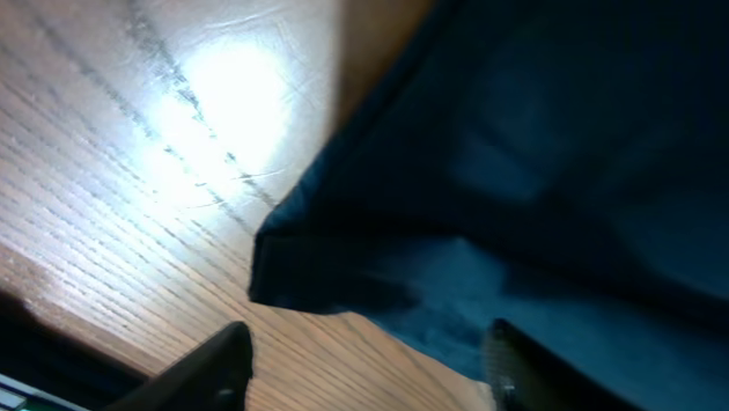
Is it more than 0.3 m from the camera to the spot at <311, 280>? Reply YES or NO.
NO
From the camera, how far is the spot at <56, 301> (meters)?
0.149 m
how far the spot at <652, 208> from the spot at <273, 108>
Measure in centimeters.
10.7 cm
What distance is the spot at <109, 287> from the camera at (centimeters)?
14.2 cm
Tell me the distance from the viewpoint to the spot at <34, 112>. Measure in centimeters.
9.9 cm
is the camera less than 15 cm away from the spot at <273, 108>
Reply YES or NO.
YES
